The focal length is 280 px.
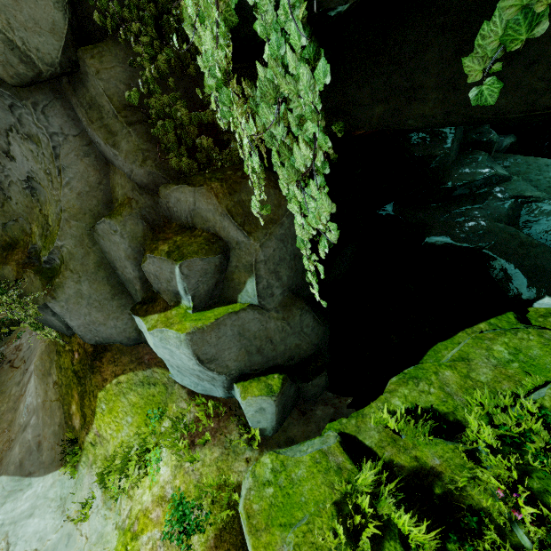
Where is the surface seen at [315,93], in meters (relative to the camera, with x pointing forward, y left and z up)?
(2.09, -0.29, 1.35)

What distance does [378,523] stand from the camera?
4080mm

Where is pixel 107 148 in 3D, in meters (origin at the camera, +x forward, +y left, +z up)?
(5.38, 3.22, 2.43)

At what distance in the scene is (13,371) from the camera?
34.0 ft

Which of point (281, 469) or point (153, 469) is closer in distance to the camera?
point (281, 469)

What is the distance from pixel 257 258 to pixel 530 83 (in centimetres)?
393

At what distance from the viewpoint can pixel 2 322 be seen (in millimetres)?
13753

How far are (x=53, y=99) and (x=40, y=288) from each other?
13.1 feet

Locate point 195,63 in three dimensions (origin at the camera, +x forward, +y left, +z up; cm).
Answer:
(550, 158, 415)

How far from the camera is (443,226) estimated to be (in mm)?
10512

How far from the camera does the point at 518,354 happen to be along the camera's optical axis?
6404 millimetres

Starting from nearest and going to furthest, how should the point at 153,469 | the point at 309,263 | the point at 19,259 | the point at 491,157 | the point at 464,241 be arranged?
the point at 309,263, the point at 153,469, the point at 19,259, the point at 464,241, the point at 491,157

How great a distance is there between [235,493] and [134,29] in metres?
8.35

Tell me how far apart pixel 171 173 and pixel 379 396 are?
6618 millimetres

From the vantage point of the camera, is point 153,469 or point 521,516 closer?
point 521,516

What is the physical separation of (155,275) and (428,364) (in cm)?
621

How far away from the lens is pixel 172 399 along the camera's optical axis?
6.65 meters

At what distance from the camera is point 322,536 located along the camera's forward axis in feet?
13.4

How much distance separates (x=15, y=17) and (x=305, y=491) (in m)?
8.61

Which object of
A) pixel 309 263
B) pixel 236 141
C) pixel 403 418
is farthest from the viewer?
pixel 236 141

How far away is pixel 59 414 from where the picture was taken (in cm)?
760

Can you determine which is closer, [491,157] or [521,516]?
[521,516]

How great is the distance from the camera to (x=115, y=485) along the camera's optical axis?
6.41 meters
